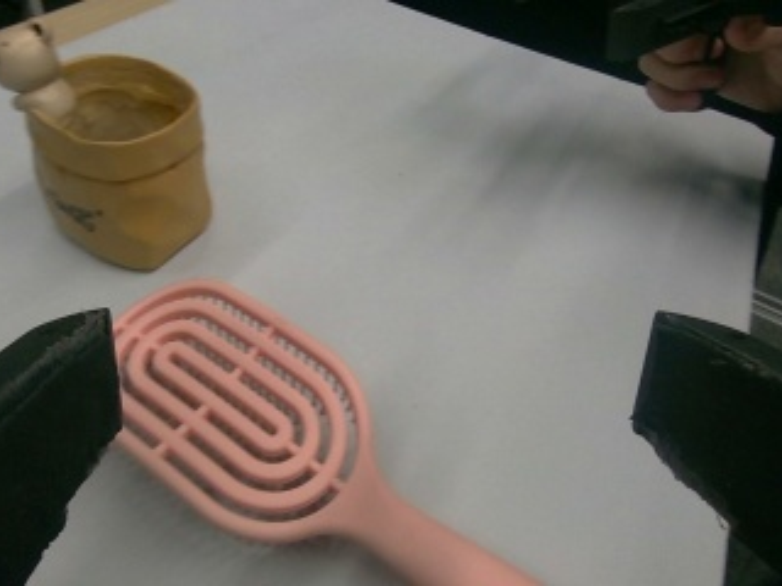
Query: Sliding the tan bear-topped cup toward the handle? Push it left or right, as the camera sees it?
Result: Right
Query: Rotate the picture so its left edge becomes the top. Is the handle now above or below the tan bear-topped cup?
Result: Below
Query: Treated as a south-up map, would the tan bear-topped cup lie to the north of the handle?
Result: No
